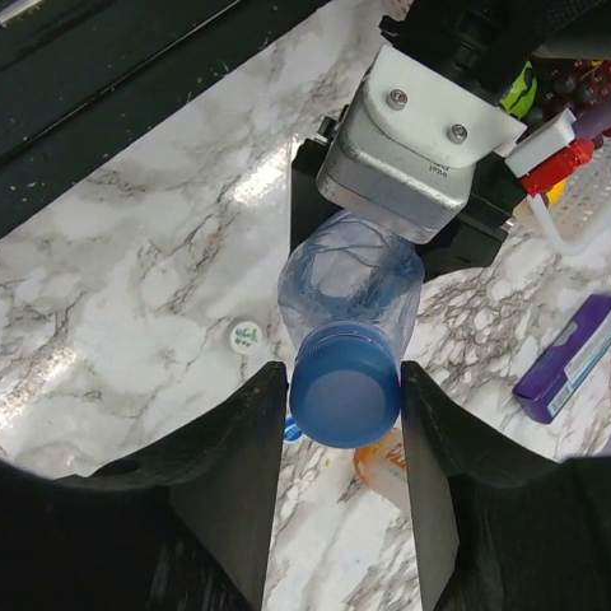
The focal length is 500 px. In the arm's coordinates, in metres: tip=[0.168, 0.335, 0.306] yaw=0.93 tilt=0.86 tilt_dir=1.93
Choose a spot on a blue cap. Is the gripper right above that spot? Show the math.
Blue cap: pixel (346, 393)
Going straight down, the gripper lands at: (342, 374)
Offset right in the picture ≈ -0.006 m
Offset up in the picture ≈ -0.002 m
Picture right, in the arm's axes = (cos(yaw), sin(yaw)) = (cos(0.93), sin(0.93)) = (0.598, 0.802)
Picture up, in the arm's axes = (-sin(yaw), cos(yaw)) = (-0.802, 0.598)
Move = offset right * picture right + offset up * picture up = -0.006 * (0.598, 0.802) + (-0.002) * (-0.802, 0.598) = (-0.002, -0.006) m
Goal = tip + move = (0.168, 0.335) + (-0.002, -0.006) = (0.166, 0.329) m
Distance to move = sqrt((-0.002)^2 + (-0.006)^2) = 0.006 m
Lined up (within 0.02 m)? 0.006 < 0.02, so yes
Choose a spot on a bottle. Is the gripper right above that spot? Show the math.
Bottle: pixel (349, 289)
Going straight down, the gripper lands at: (342, 374)
Offset right in the picture ≈ 0.020 m
Offset up in the picture ≈ 0.020 m
Picture right, in the arm's axes = (cos(yaw), sin(yaw)) = (cos(0.93), sin(0.93)) = (0.598, 0.802)
Picture up, in the arm's axes = (-sin(yaw), cos(yaw)) = (-0.802, 0.598)
Move = offset right * picture right + offset up * picture up = 0.020 * (0.598, 0.802) + 0.020 * (-0.802, 0.598) = (-0.004, 0.028) m
Goal = tip + move = (0.168, 0.335) + (-0.004, 0.028) = (0.164, 0.363) m
Distance to move = sqrt((-0.004)^2 + 0.028^2) = 0.028 m
Lined up (within 0.02 m)? 0.028 >= 0.02, so no
